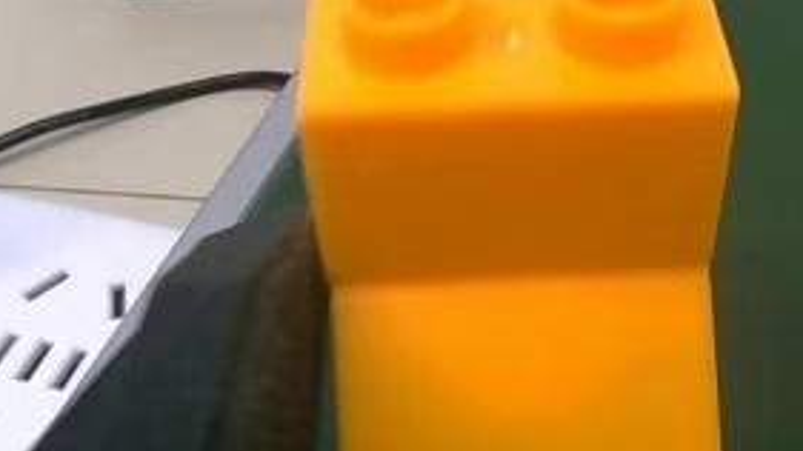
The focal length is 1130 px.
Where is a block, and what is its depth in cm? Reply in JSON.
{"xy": [510, 132], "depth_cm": 8.8}
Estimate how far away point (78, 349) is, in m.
0.192
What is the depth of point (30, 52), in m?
0.298
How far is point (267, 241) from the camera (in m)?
0.095
